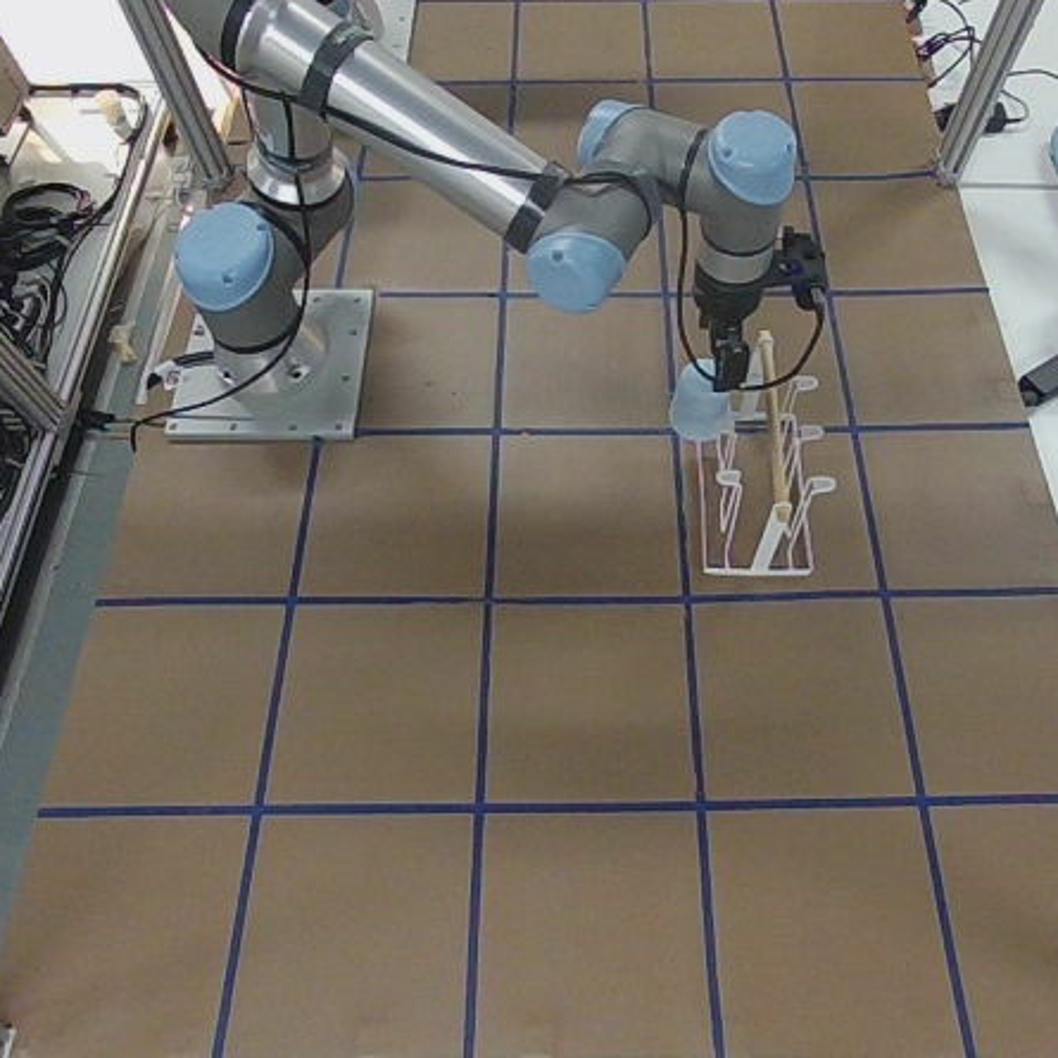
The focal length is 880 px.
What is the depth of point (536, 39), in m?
1.61
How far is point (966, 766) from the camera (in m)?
0.96
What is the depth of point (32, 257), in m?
2.19
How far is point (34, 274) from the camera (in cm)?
217.0
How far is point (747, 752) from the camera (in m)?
0.97
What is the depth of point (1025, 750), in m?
0.97
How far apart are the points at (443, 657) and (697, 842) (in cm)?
35.0
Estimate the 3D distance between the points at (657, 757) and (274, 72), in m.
0.77
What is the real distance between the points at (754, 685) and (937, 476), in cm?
38.4
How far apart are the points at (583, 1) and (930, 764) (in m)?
1.45
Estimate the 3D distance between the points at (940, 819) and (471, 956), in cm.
50.9
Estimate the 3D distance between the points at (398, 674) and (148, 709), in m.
0.28
